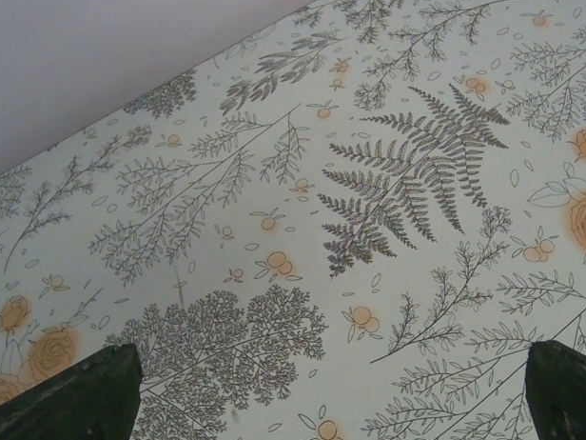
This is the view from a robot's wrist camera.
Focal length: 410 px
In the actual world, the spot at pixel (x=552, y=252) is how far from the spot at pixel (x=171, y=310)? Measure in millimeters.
That's roughly 224 mm.
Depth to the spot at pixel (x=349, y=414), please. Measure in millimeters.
Somewhere near 211 mm.
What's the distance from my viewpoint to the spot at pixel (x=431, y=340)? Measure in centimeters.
Somewhere near 21.8 cm.
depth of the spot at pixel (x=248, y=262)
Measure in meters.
Somewhere near 0.252 m.
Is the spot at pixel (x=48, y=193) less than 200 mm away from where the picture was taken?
No
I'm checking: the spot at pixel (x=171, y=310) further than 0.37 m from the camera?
No
